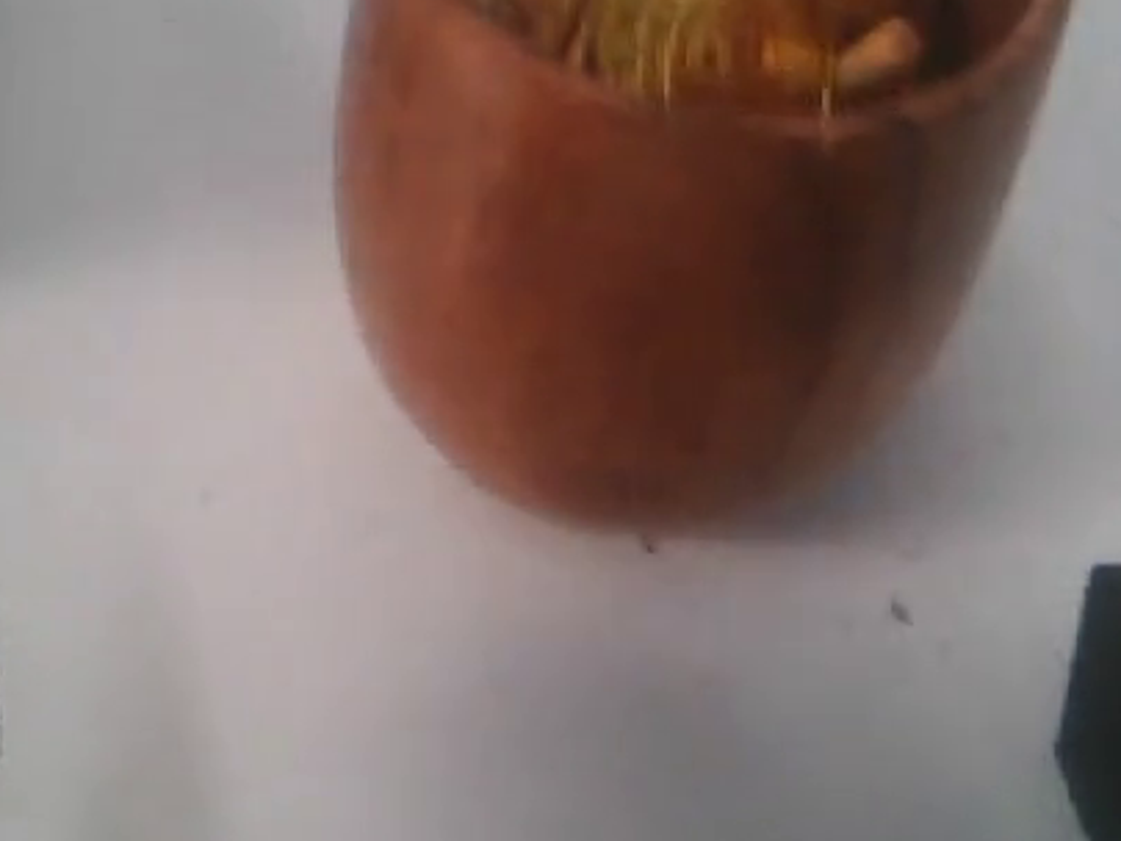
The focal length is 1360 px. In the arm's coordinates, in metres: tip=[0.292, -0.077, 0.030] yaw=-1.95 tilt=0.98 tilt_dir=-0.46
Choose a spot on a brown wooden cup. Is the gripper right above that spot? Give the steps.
Brown wooden cup: at (646, 319)
Going straight down, the gripper lands at: (484, 766)
Gap right in the picture ≈ 0.010 m
Gap up in the picture ≈ 0.024 m
Picture right, in the arm's axes = (cos(yaw), sin(yaw)) = (cos(-1.95), sin(-1.95)) = (-0.370, -0.929)
Picture up, in the arm's axes = (-sin(yaw), cos(yaw)) = (0.929, -0.370)
Move = gap right × picture right + gap up × picture up = 0.010 × (-0.370, -0.929) + 0.024 × (0.929, -0.370) = (0.019, -0.018) m
New position = tip + move = (0.292, -0.077) + (0.019, -0.018) = (0.311, -0.095) m
Distance to move = √(0.019² + (-0.018)²) = 0.026 m
Lined up (within 0.02 m)? 0.026 ≥ 0.02, so no
